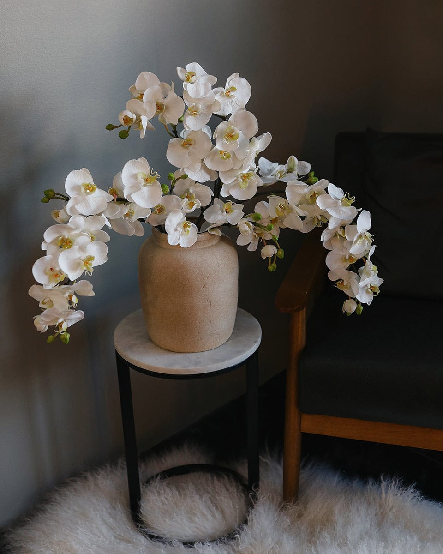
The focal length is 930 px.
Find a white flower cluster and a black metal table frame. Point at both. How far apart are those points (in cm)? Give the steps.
White flower cluster: at (195, 198), depth: about 193.4 cm
Black metal table frame: at (132, 431), depth: about 216.8 cm
Difference in the image plane: about 54.8 cm
Depth difference = 216.8 - 193.4 = 23.4 cm
Total distance = sqrt(difference in the image plane^2 + depth difference^2) = sqrt(54.8^2 + 23.4^2) = 59.6 cm
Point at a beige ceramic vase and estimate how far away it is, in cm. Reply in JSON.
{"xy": [188, 292], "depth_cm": 197.5}
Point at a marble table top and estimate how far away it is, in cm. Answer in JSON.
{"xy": [185, 362], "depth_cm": 200.3}
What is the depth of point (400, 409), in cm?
208.5
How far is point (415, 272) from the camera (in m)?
2.394
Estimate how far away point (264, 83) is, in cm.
251.8
